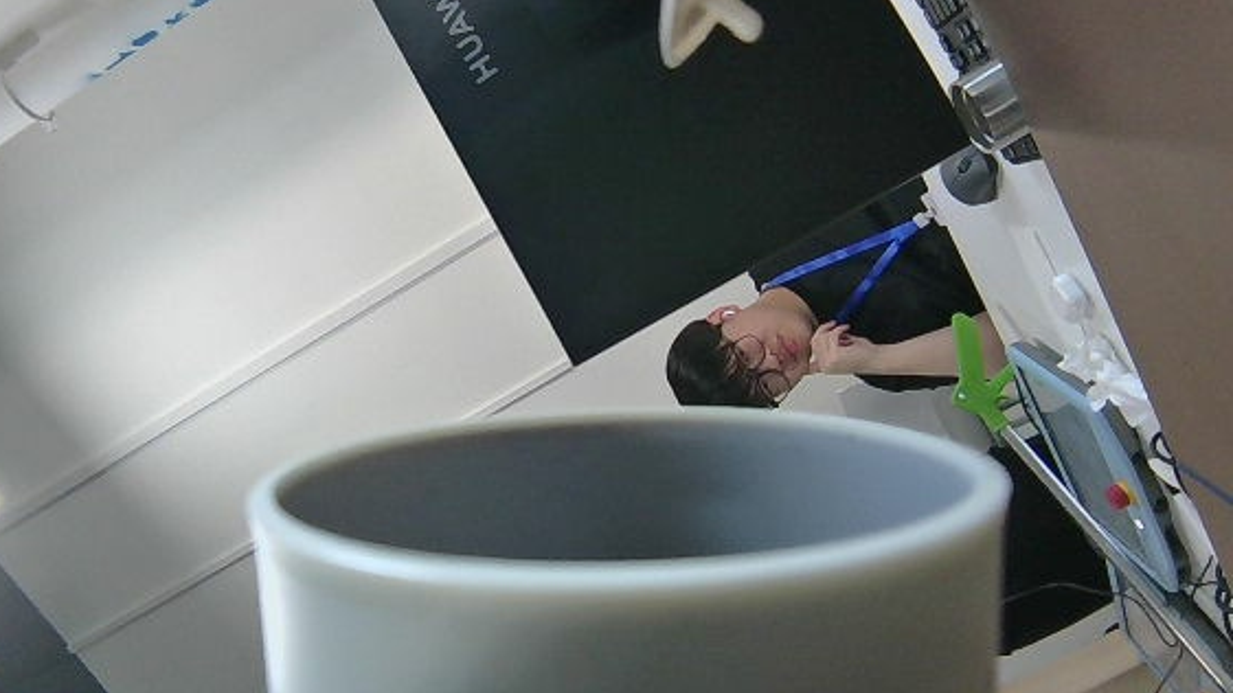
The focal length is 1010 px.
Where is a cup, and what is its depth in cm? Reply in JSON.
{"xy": [635, 659], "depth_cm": 8.6}
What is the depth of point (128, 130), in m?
2.580
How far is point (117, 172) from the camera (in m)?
2.607
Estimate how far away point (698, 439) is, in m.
0.152
